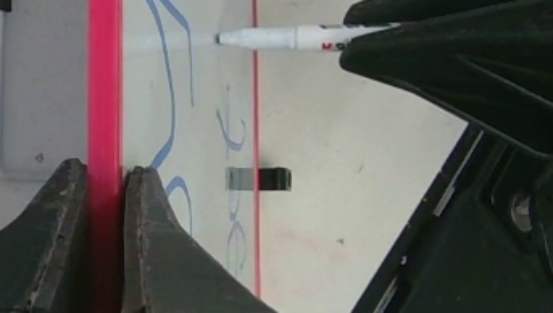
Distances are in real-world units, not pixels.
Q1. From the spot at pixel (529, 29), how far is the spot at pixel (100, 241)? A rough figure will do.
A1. Approx. 15 cm.

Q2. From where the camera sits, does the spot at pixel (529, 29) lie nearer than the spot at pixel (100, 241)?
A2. No.

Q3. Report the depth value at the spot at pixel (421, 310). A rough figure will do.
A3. Approx. 51 cm.

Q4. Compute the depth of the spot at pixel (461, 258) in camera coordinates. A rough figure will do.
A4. Approx. 54 cm.

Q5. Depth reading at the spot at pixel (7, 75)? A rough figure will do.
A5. Approx. 33 cm.

